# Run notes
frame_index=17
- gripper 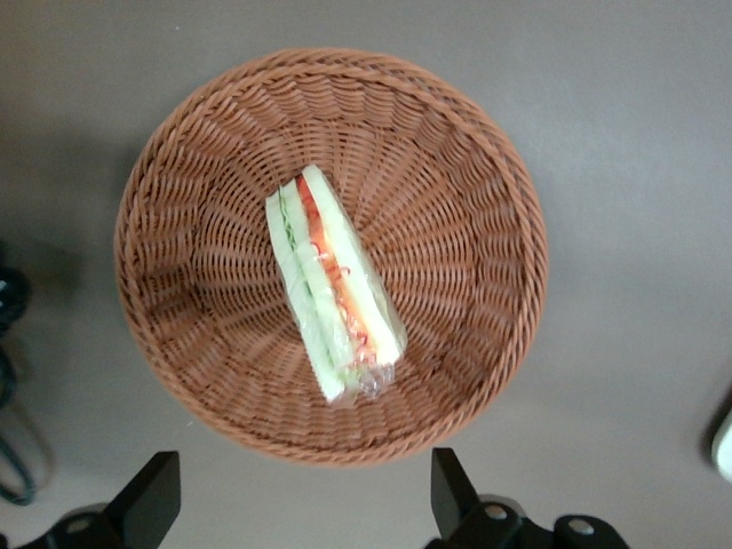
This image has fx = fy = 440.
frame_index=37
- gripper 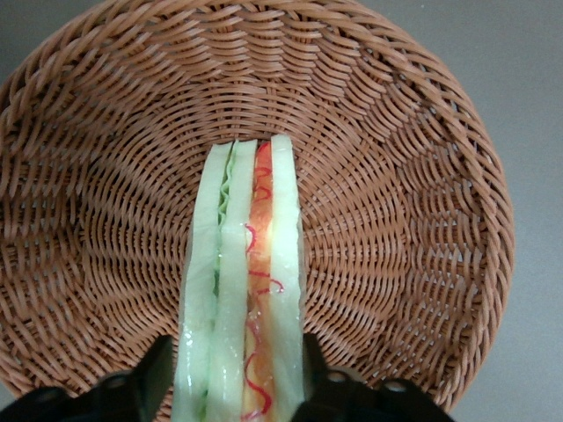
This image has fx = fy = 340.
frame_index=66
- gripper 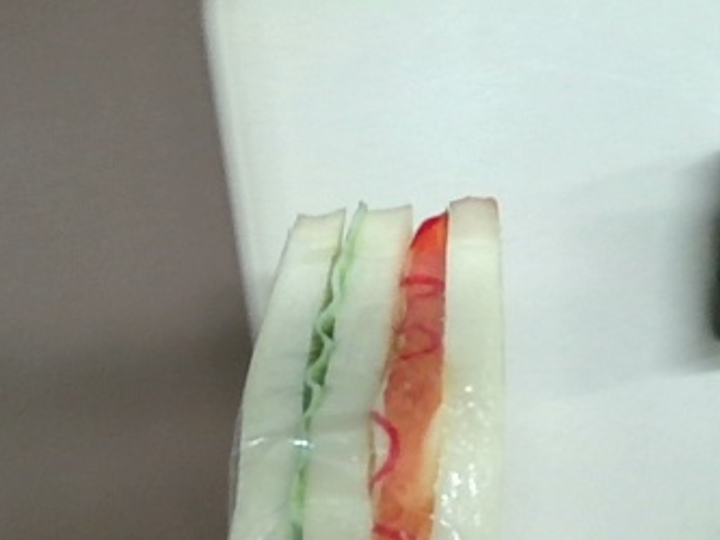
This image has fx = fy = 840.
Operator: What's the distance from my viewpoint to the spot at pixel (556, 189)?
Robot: 309mm
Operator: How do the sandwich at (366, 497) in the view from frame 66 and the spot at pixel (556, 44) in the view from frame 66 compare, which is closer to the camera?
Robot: The sandwich at (366, 497) in the view from frame 66
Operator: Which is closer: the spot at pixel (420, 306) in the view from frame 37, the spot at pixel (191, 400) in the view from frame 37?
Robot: The spot at pixel (191, 400) in the view from frame 37
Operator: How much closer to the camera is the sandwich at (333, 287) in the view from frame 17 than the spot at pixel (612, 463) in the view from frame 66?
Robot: 57mm
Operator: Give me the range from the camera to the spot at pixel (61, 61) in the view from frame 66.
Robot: 326mm
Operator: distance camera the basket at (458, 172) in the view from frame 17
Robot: 313mm
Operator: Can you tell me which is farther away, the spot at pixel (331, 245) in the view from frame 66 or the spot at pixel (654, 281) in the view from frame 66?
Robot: The spot at pixel (654, 281) in the view from frame 66
